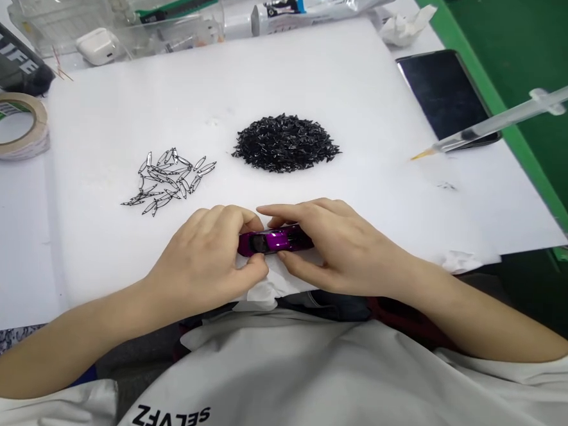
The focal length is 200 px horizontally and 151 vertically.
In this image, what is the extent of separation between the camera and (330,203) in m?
0.189

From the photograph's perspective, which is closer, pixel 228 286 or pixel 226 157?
pixel 228 286

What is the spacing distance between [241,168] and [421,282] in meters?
0.194

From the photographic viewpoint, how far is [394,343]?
0.248 m

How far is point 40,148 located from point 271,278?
33.8cm

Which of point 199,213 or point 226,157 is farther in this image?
point 226,157

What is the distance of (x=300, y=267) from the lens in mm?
166

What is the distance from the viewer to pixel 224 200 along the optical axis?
202 mm

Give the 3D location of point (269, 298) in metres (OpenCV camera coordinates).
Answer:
(-0.014, 0.104, 0.186)

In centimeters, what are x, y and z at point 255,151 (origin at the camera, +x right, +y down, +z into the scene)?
(-3.0, -8.5, 21.2)

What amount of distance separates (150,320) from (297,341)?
20.3 cm

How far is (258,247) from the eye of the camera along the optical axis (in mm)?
188

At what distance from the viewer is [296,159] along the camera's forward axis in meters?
0.219

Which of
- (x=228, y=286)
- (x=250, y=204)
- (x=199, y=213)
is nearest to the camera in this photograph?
(x=228, y=286)

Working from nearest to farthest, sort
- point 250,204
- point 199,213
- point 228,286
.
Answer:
point 228,286, point 199,213, point 250,204

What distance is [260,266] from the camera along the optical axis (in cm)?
16.4

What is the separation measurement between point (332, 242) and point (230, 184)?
4.83 inches

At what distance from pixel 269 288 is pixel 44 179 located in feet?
1.041

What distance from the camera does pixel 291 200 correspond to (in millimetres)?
217

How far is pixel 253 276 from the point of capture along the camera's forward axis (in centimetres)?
15.4

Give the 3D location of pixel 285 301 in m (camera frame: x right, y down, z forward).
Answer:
(0.001, 0.177, 0.315)

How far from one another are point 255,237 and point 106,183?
0.177 m

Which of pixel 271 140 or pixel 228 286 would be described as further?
pixel 271 140
